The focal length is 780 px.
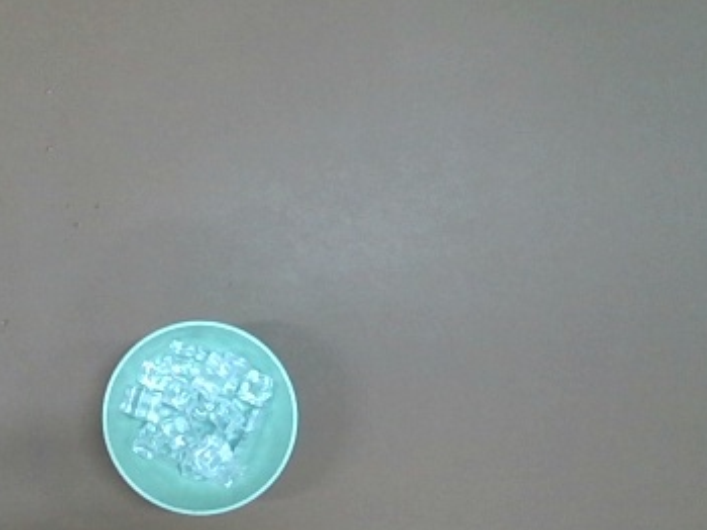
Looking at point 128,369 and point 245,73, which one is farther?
point 245,73

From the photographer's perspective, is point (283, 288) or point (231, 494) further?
point (283, 288)

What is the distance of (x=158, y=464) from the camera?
1.774 ft

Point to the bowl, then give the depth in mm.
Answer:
(271, 456), 542 mm

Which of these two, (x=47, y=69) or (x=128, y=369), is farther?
(x=47, y=69)

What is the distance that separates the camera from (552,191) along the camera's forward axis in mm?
623

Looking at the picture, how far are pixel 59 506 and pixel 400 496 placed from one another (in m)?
0.260

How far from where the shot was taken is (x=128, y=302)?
57.0 cm

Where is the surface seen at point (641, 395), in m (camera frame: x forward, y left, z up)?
(0.624, -0.218, -0.101)

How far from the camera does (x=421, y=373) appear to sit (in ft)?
1.966

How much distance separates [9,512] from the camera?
0.547 m

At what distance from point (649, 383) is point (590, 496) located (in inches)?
3.83

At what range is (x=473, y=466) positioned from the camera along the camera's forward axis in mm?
601

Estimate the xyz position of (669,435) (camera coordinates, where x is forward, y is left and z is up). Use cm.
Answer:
(62.5, -24.1, -13.3)

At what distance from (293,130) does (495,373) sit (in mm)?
238

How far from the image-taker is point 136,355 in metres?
0.530

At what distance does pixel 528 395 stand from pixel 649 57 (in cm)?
26.8

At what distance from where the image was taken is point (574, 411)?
2.019 ft
